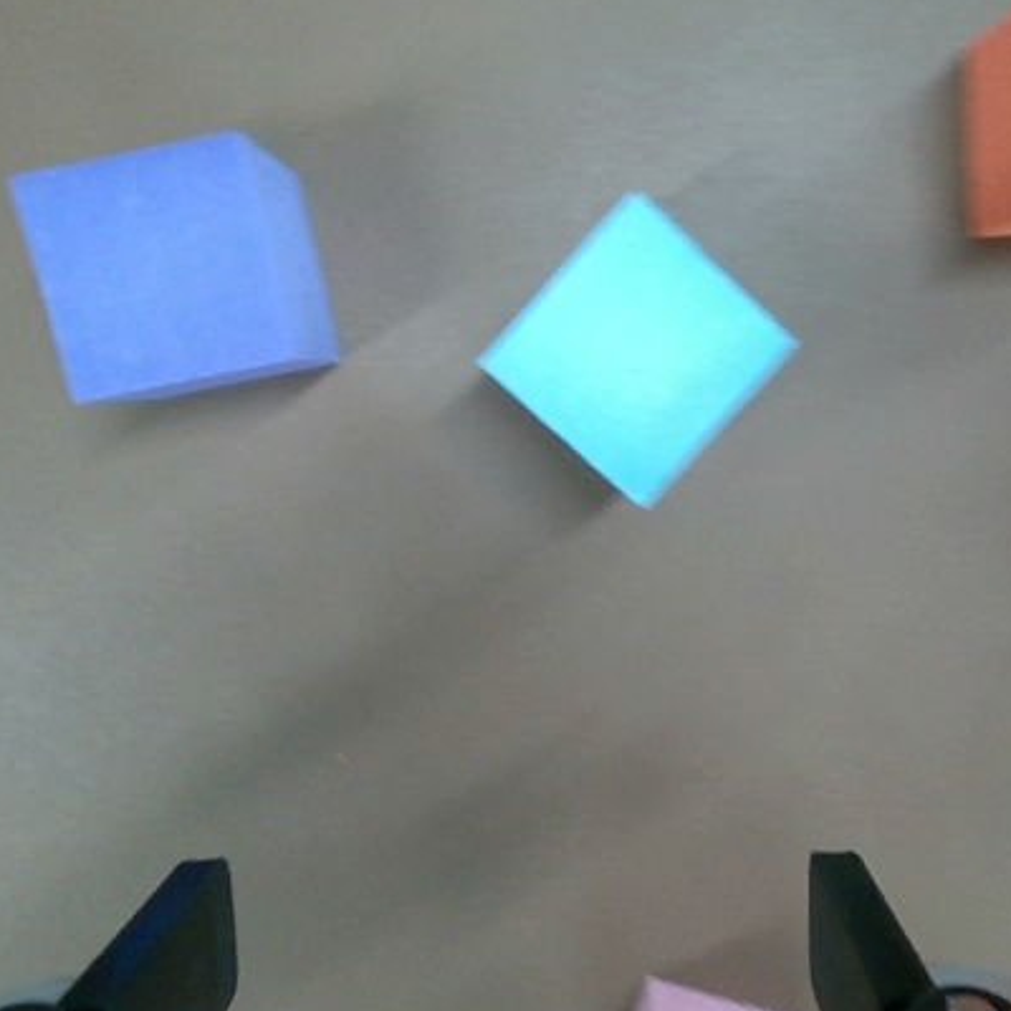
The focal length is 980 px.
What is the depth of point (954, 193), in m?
0.311
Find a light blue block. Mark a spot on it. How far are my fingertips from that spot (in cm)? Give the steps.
Where the fingertips would meet: at (522, 870), depth ≈ 16.4 cm
Light blue block: at (640, 347), depth ≈ 26.0 cm
Forward = object depth − fingertip depth = 26.0 − 16.4 = 9.6 cm
Right of the fingertips ≈ 2.5 cm
Down from the fingertips ≈ -10.4 cm
Straight-line distance = √(forward² + right² + down²) = √(9.6² + 2.5² + (-10.4)²) = 14.4 cm
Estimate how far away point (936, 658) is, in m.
0.334
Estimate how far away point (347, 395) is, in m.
0.316
